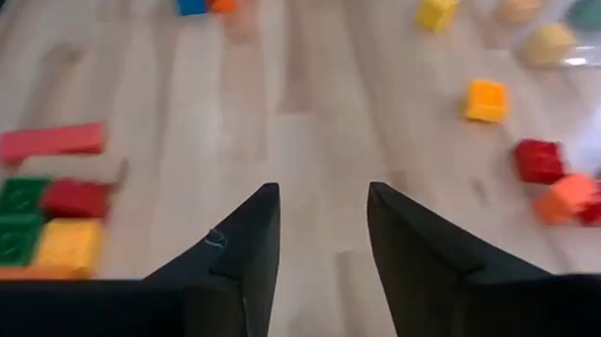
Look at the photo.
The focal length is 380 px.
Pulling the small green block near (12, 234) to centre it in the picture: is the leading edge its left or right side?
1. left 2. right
2.
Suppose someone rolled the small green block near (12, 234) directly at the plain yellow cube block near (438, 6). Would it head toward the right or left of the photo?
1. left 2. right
2.
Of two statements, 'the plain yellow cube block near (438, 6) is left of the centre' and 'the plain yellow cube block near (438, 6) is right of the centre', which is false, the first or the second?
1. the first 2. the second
1.
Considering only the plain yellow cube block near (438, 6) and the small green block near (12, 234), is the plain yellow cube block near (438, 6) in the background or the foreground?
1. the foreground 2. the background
2.
